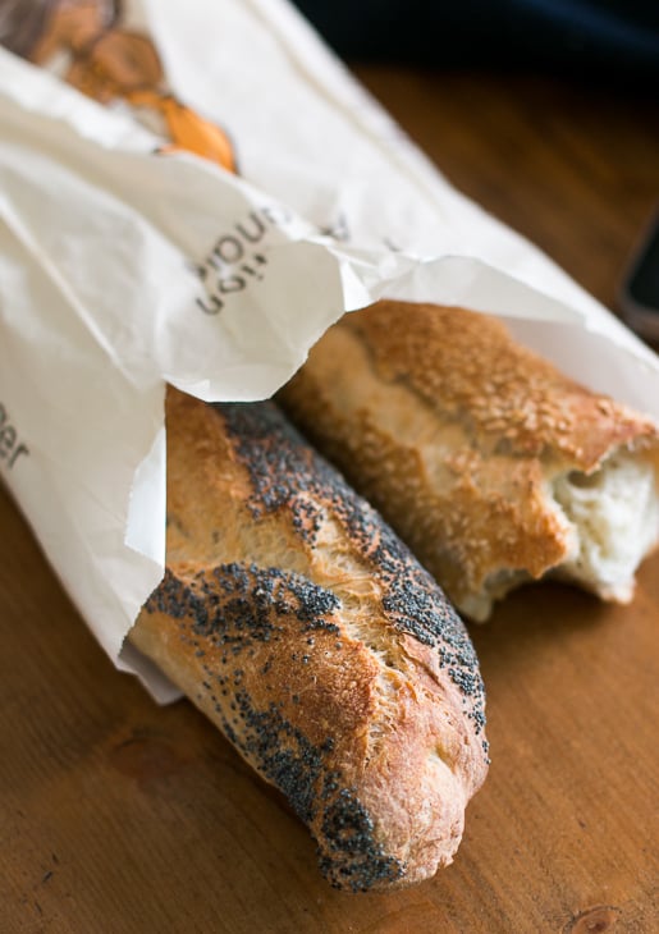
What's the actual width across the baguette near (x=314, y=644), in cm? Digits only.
6.8
